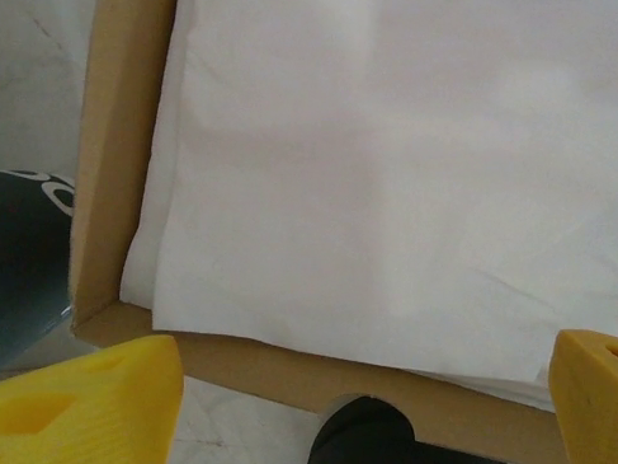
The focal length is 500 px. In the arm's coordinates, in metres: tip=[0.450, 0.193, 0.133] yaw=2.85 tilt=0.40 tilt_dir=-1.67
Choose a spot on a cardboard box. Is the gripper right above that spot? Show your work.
Cardboard box: pixel (118, 121)
Going straight down, the gripper lands at: (380, 261)
Error right in the picture ≈ -0.086 m
Error up in the picture ≈ 0.048 m
Picture right, in the arm's axes = (cos(yaw), sin(yaw)) = (cos(2.85), sin(2.85)) = (-0.958, 0.287)
Picture up, in the arm's axes = (-sin(yaw), cos(yaw)) = (-0.287, -0.958)
Move = error right · picture right + error up · picture up = -0.086 · (-0.958, 0.287) + 0.048 · (-0.287, -0.958) = (0.069, -0.071) m
Goal = tip + move = (0.450, 0.193) + (0.069, -0.071) = (0.519, 0.122) m
Length of the move = √(0.069² + (-0.071)²) = 0.099 m
Lined up (within 0.02 m)? 0.099 ≥ 0.02, so no
